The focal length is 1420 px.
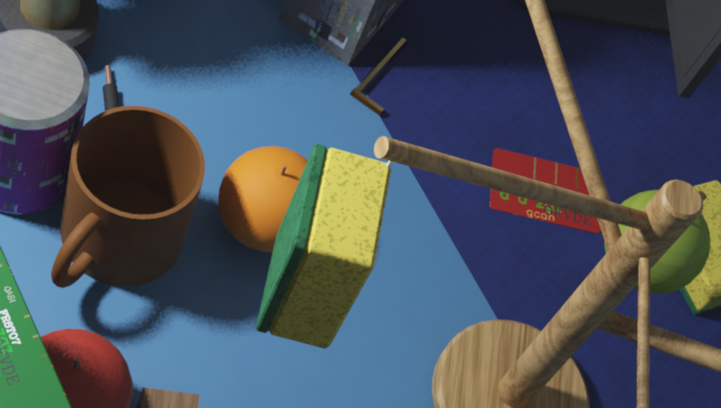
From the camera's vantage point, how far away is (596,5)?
1151 mm

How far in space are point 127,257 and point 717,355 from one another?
363 mm

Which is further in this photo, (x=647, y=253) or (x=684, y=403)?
(x=684, y=403)

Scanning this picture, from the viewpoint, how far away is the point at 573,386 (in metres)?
0.960

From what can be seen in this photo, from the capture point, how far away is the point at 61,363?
2.692 feet

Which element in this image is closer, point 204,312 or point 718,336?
point 204,312

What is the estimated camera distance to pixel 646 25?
115.5 centimetres

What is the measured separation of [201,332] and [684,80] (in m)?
0.372

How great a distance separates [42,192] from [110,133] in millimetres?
59

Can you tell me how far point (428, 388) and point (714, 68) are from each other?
40.0 cm

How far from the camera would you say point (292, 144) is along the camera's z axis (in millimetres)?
1019

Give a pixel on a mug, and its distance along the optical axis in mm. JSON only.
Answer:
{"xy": [133, 181], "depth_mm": 965}

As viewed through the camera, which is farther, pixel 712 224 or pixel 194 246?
pixel 712 224

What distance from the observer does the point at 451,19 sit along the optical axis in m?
1.117

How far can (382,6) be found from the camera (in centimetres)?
104.1

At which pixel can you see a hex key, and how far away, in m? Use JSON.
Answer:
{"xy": [374, 75], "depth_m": 1.061}

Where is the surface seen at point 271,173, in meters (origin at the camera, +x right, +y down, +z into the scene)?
(-0.058, -0.020, 0.923)

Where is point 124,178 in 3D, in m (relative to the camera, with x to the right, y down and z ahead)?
(-0.159, -0.018, 0.962)

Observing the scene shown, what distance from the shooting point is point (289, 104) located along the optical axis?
1.036 m
